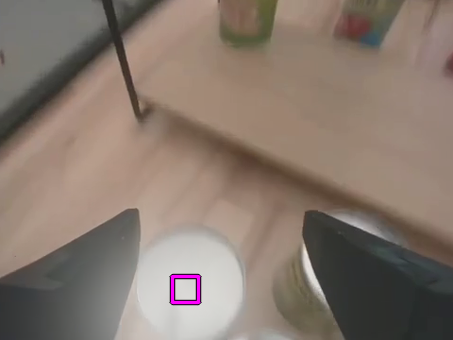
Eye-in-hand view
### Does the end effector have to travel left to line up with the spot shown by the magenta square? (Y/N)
Y

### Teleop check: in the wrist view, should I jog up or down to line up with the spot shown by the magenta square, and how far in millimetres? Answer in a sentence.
To bring the jaws onto the spot shown by the magenta square vertically in the wrist view, the gripper should travel 67 mm down.

